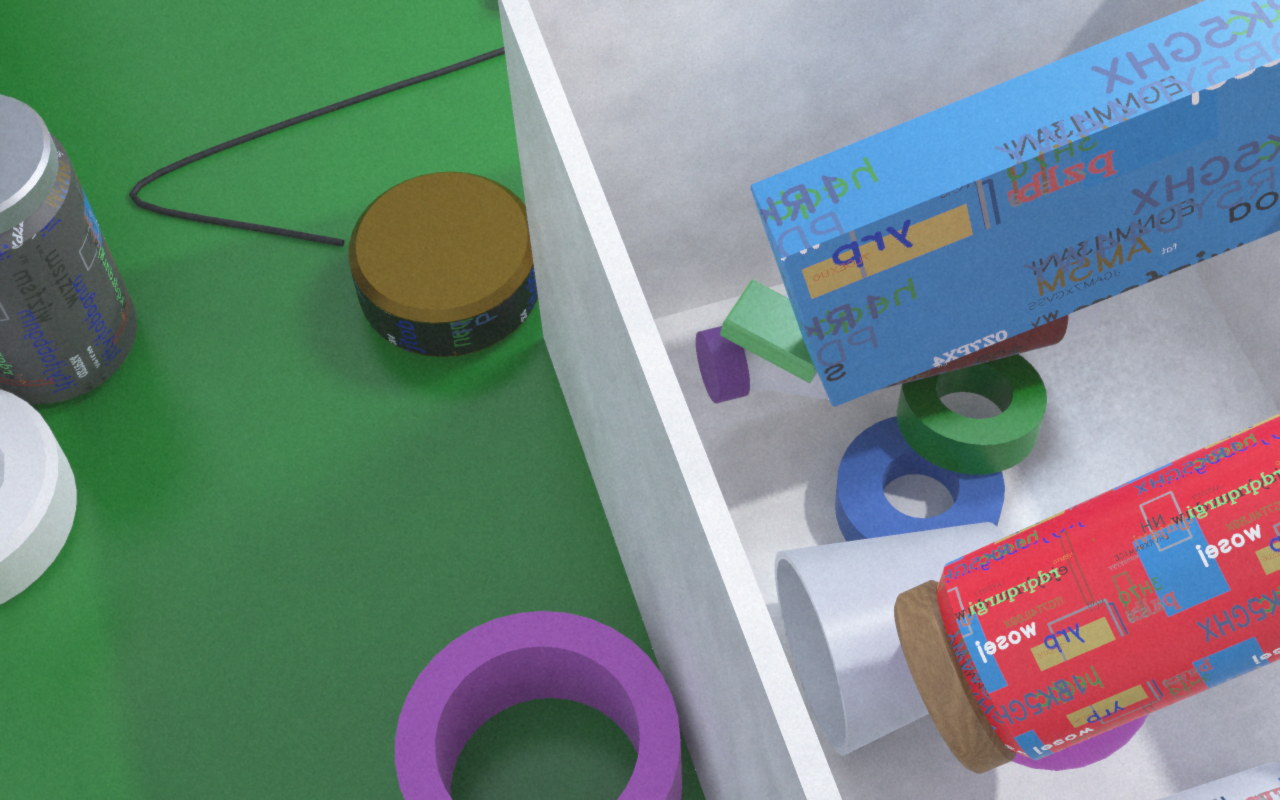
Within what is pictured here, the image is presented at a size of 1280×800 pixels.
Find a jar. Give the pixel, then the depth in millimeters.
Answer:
(1104, 607), 561 millimeters

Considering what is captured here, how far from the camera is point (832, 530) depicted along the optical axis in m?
0.795

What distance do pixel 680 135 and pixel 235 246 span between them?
0.249 metres

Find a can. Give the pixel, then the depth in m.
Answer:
(444, 264), 0.838 m

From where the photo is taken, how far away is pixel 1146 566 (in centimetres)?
55.9

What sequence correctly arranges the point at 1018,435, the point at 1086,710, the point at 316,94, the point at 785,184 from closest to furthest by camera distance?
the point at 1086,710
the point at 785,184
the point at 1018,435
the point at 316,94

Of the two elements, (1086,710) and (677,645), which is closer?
(1086,710)

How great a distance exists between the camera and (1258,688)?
0.750 m

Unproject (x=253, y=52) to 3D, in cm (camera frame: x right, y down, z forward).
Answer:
(-19.6, -17.6, 95.9)

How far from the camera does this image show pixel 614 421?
68.7cm

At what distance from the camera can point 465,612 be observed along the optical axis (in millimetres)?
784

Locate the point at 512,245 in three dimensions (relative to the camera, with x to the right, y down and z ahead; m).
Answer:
(-0.057, -0.069, 0.842)

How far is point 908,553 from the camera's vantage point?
0.708m

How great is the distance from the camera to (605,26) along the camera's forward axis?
69.4 cm

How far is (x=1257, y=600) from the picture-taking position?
55.0 centimetres

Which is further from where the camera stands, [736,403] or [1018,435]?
[736,403]

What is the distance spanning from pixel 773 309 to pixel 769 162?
82 mm

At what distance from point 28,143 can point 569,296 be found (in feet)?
0.756

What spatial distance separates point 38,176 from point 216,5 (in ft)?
0.841
